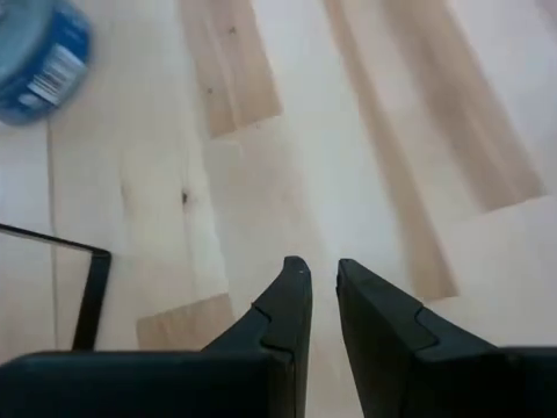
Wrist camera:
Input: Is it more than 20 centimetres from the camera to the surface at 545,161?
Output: no
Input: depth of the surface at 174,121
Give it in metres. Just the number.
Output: 0.20
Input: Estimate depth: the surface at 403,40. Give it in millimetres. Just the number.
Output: 172
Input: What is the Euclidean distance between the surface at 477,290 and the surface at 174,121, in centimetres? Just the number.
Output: 16
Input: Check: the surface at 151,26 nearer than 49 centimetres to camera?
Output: yes
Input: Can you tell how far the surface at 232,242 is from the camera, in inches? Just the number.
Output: 7
